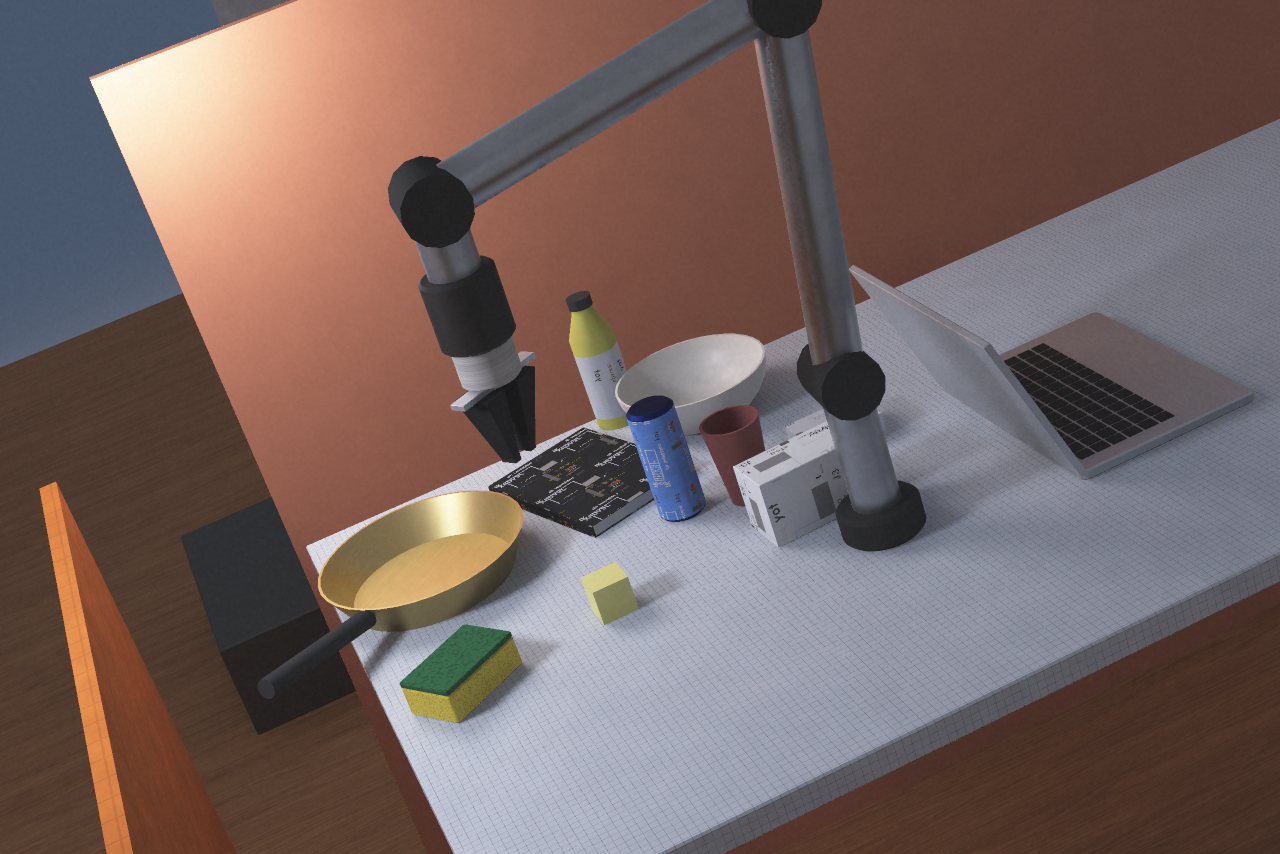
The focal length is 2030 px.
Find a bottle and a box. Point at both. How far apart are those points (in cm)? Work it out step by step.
Bottle: pixel (597, 360), depth ≈ 243.2 cm
Box: pixel (793, 486), depth ≈ 208.4 cm
Difference across the image ≈ 25.1 cm
Depth difference = 243.2 − 208.4 = 34.8 cm
Straight-line distance = √(difference across the image² + depth difference²) = √(25.1² + 34.8²) = 42.9 cm
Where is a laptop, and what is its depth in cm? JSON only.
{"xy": [1071, 380], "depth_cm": 220.3}
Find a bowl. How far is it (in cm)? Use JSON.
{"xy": [698, 376], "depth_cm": 248.5}
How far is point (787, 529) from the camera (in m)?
2.097
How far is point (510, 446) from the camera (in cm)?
190.4
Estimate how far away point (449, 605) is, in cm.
216.1
